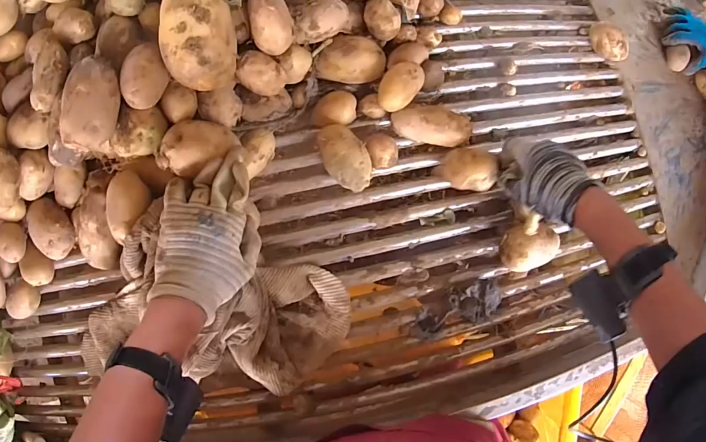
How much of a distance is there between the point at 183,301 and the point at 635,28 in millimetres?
827

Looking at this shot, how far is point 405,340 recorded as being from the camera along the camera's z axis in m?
0.48

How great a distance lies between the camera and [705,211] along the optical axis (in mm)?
517

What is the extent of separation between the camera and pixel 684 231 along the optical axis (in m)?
0.51

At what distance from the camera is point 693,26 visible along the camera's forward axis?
49.2 cm

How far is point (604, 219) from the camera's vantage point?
0.34 meters

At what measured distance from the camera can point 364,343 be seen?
1.565 feet

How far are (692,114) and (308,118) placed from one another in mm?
694

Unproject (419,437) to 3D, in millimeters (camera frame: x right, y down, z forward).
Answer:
(62, 212, 357)

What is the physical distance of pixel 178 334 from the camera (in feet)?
1.03

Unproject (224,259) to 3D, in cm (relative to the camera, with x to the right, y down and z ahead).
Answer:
(-12.1, 3.7, 37.3)

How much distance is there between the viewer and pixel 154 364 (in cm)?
28.0

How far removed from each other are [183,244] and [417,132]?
29.1cm

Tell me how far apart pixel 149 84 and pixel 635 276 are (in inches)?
19.32

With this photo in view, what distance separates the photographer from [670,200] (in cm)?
51.4

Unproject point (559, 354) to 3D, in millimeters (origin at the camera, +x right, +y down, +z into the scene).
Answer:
(280, 185, 490)

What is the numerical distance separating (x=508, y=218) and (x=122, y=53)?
0.51 metres
